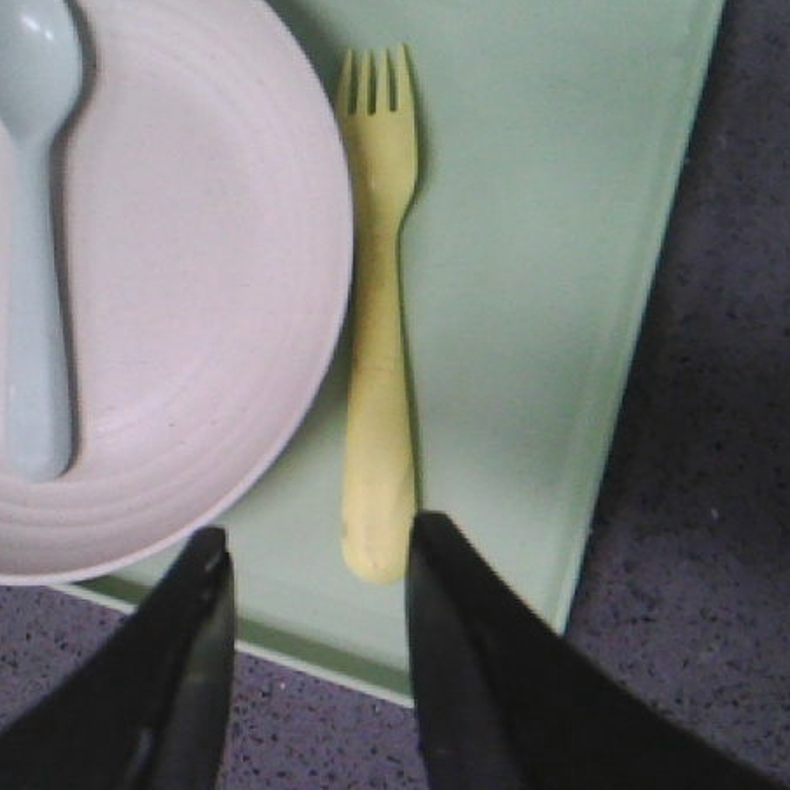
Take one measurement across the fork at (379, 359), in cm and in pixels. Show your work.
Actual size ≈ 15.5 cm
Edges: (375, 55), (383, 581)
Apparent size = √((383 - 375)² + (581 - 55)²) = 526 px
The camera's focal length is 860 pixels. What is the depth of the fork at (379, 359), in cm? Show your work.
Depth = focal length · actual size / apparent size = 860 · 15.5 / 526 = 25.3 cm
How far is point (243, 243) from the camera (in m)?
0.261
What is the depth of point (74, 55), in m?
0.268
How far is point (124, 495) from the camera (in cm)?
25.7
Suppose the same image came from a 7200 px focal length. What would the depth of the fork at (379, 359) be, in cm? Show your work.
Depth = focal length · actual size / apparent size = 7200 · 15.5 / 526 = 212.2 cm
